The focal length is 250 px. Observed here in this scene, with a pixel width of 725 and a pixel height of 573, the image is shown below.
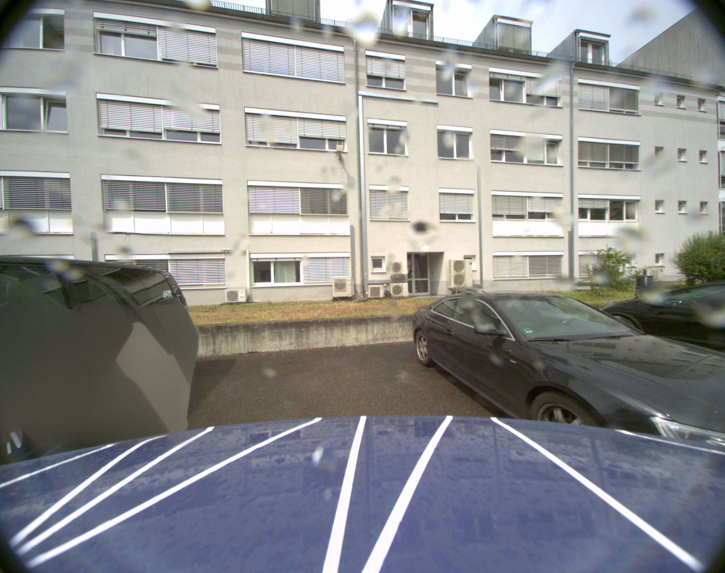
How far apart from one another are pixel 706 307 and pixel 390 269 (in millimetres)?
8557

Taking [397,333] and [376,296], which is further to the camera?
[376,296]

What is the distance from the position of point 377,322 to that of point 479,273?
8299mm

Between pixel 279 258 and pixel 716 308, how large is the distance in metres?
12.3

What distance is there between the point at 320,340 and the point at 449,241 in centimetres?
889

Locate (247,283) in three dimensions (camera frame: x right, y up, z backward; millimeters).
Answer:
(-4872, 227, -10667)

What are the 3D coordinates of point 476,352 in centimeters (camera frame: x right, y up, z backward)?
(128, -71, -289)

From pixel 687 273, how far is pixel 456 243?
31.7 feet

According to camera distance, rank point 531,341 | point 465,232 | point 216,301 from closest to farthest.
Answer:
point 531,341, point 216,301, point 465,232

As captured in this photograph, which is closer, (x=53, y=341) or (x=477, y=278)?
(x=53, y=341)

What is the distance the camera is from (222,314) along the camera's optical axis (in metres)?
8.72

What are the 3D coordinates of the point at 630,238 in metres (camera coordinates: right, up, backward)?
(15.15, 2.89, -14.46)

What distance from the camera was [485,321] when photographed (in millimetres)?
2952

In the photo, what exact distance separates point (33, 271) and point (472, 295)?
714 inches

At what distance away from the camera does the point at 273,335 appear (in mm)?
5637

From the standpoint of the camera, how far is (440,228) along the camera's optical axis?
479 inches

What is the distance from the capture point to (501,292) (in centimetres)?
1287

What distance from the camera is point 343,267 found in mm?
11458

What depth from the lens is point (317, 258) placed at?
11.2m

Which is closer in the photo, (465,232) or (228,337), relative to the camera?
(228,337)

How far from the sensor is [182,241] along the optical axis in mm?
10224

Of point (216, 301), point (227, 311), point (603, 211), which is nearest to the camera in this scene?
point (227, 311)

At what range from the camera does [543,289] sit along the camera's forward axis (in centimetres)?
1331
